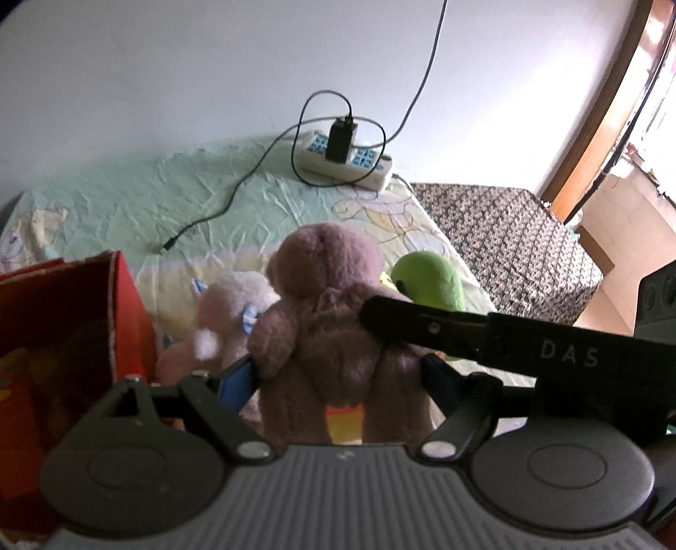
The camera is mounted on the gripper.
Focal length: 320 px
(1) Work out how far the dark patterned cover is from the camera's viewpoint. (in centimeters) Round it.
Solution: 77 cm
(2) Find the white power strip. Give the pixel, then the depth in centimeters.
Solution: (363, 165), 51 cm
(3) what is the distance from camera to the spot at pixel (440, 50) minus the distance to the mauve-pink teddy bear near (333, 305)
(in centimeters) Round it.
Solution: 40 cm
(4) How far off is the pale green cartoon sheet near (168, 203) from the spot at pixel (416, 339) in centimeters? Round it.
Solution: 43 cm
